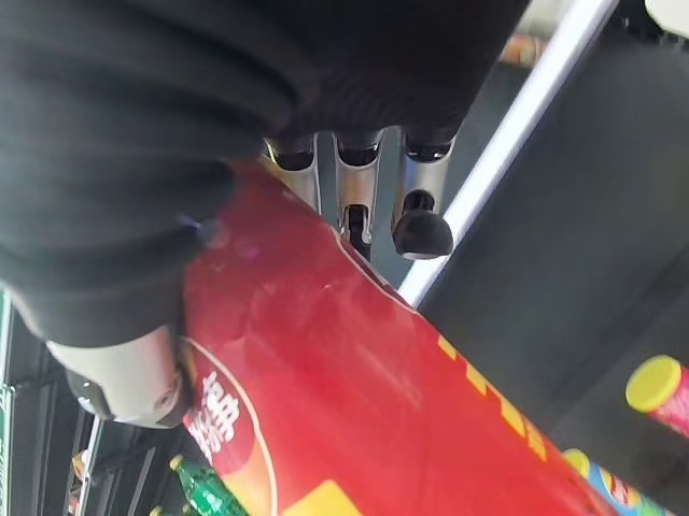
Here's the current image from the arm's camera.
front-most of the spot at pixel (241,486), the spot at pixel (348,70)	The spot at pixel (348,70).
front-most of the spot at pixel (106,367), the spot at pixel (401,221)	The spot at pixel (106,367).
the spot at pixel (322,412) depth estimate	79 mm.
range to the spot at pixel (407,453)	79 mm.
the spot at pixel (304,438) depth	77 mm.
distance between the spot at pixel (401,221) and the spot at pixel (322,412)	82 mm.
line length the spot at pixel (348,70) to the spot at pixel (241,486)	95 mm.
